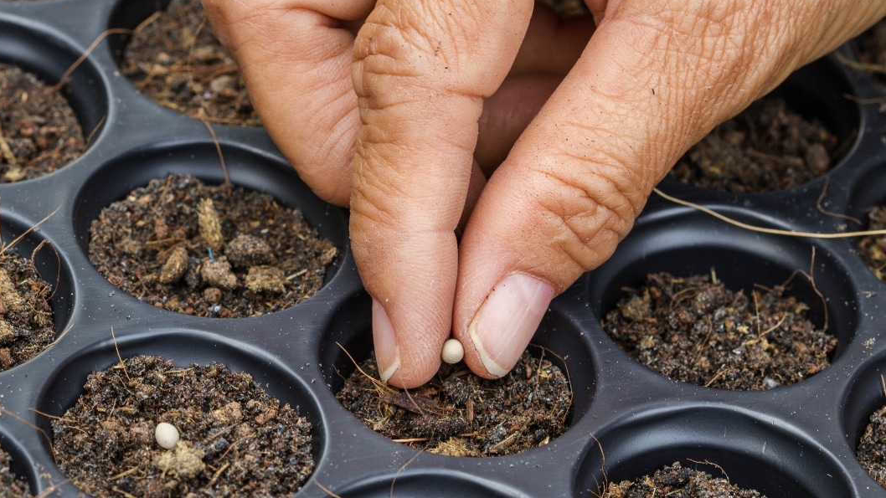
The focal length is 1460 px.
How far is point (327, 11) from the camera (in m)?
0.246
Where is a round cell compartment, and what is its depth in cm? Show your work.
Location: (544, 336)
Opposite edges: (321, 338), (590, 362)
Apparent size = sqrt((590 - 321)**2 + (362 - 338)**2) = 270 px
Physical size ~ 4.6 cm
Depth = focal length * physical size / apparent size = 1460 * 4.6 / 270 = 24.9 cm
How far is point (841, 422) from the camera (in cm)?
23.7
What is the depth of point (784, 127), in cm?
29.5
